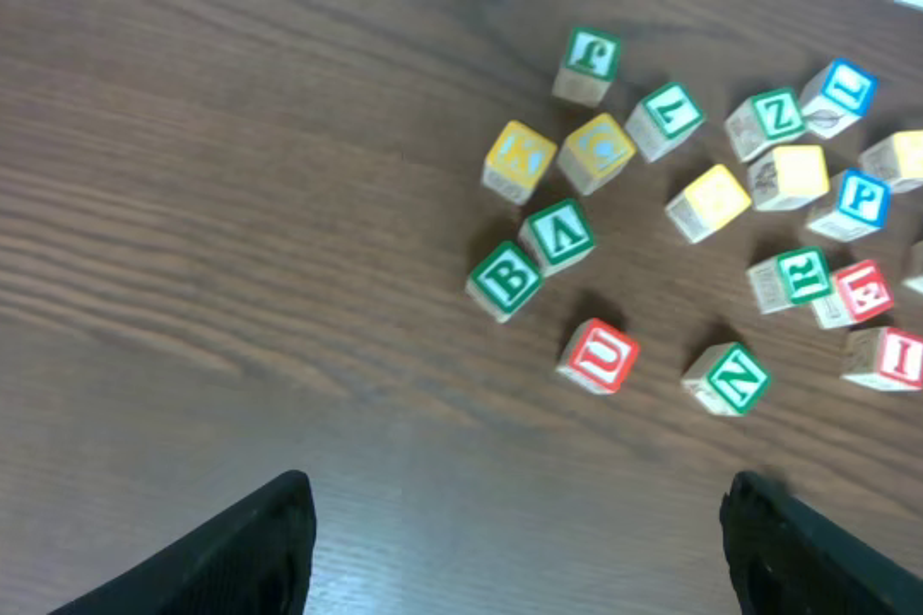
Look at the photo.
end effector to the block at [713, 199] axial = 24.1 cm.
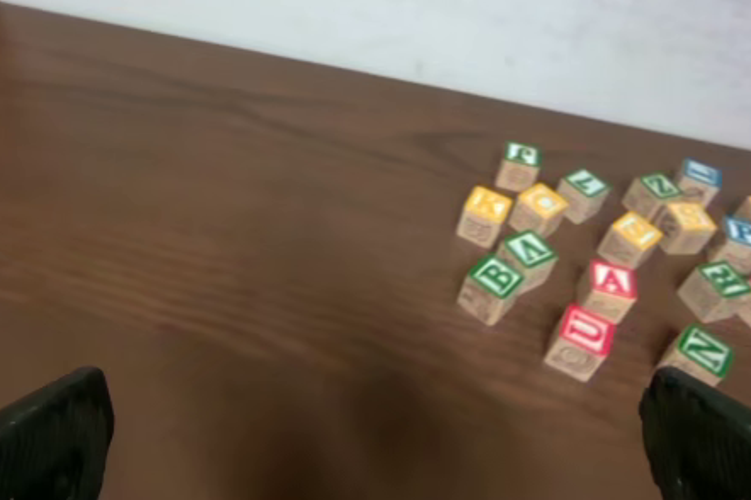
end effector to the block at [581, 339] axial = 19.9 cm.
